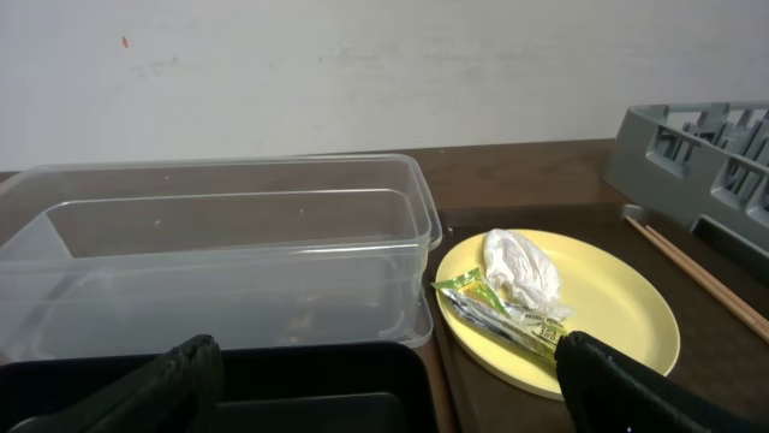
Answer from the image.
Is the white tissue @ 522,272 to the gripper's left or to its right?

Right.

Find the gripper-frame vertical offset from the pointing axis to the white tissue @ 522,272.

4.6 in down.

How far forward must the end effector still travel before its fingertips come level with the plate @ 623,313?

Around 7.2 in.

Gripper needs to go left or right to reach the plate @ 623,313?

Right.

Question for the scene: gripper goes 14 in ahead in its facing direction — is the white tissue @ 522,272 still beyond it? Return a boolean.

False

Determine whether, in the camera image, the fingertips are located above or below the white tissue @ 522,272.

Below.

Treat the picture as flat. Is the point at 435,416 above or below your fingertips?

Below.

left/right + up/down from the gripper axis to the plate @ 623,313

7.7 in right, 5.6 in down.

